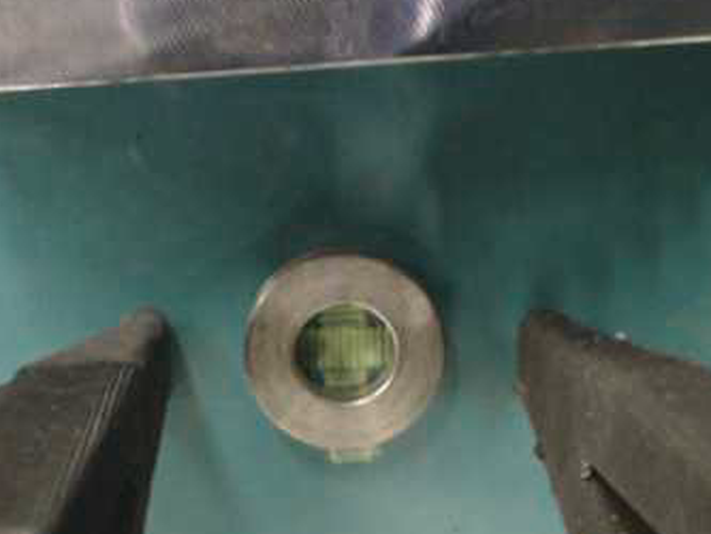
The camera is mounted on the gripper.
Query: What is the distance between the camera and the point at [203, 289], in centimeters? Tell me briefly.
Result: From the viewpoint of this photo, the point at [203, 289] is 17.0 centimetres away.
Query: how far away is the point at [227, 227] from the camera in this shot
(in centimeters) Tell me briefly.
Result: The point at [227, 227] lies at roughly 16.9 centimetres from the camera.
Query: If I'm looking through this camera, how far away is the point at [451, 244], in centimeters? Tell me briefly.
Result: In this image, the depth of the point at [451, 244] is roughly 17.1 centimetres.
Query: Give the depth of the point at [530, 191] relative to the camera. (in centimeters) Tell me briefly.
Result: The camera sees the point at [530, 191] at a depth of 17.0 centimetres.
